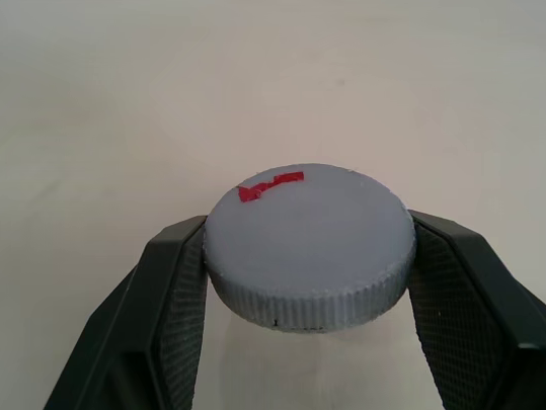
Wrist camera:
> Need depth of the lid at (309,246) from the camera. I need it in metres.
0.081
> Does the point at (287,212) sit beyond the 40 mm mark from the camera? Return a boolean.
true
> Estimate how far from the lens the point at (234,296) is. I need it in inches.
3.0
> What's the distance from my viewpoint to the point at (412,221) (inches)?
3.5
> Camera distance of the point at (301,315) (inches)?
2.9
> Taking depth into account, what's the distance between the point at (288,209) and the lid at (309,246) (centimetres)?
1.3
